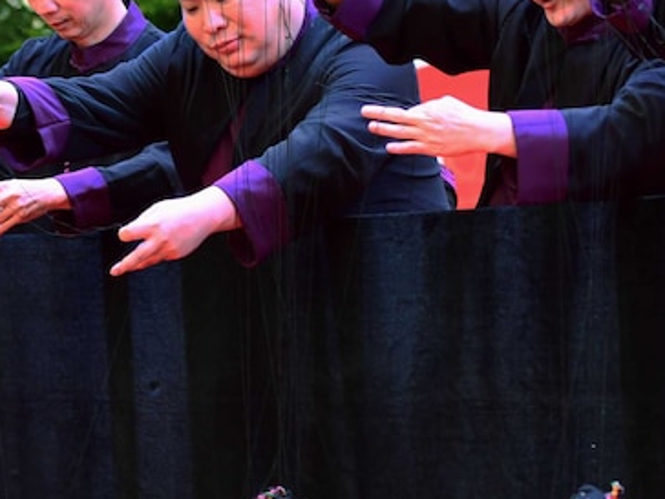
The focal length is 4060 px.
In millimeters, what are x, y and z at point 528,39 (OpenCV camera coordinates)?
(342, -366, 7083)

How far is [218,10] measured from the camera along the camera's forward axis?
23.4 ft

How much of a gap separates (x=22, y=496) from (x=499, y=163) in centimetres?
137

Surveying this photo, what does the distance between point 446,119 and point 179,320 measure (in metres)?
1.24

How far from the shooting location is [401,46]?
7.05 m

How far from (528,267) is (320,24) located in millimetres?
1286

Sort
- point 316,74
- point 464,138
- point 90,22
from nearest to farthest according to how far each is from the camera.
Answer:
point 464,138
point 316,74
point 90,22

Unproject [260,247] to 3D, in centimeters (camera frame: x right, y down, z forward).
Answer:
(-12, 0, 670)

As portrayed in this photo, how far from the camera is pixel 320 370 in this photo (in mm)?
6752

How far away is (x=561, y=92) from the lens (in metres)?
6.97

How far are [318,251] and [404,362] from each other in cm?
32

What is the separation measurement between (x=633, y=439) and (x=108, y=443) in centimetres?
165

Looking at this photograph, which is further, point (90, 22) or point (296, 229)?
point (90, 22)

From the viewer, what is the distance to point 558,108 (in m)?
6.90

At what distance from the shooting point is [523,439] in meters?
6.30

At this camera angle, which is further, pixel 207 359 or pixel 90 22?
pixel 90 22

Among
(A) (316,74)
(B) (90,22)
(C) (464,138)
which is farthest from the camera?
(B) (90,22)

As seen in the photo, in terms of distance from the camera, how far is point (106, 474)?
7.46 metres

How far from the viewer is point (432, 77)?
11.9 m

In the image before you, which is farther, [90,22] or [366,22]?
[90,22]

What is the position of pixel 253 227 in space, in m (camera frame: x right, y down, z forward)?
(-0.13, -0.04, 6.66)

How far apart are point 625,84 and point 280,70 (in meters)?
0.99

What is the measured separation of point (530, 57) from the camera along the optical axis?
7.07m
